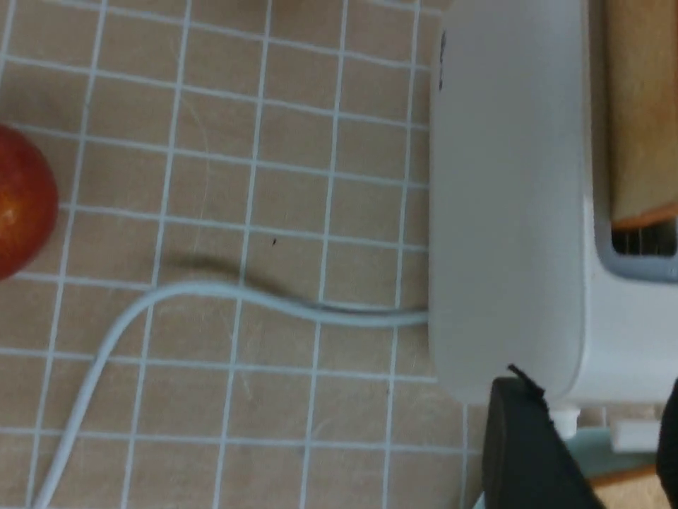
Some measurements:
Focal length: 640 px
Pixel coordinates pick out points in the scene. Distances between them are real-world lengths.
Pixel [608, 338] and pixel [214, 276] are 22.4 cm apart.
The range from the camera to pixel [482, 49] is 31.8 cm.
Measured from the camera, pixel [117, 283] is 36.2 cm away.
Of the two, pixel [123, 342] and pixel [9, 194], the farther is pixel [123, 342].
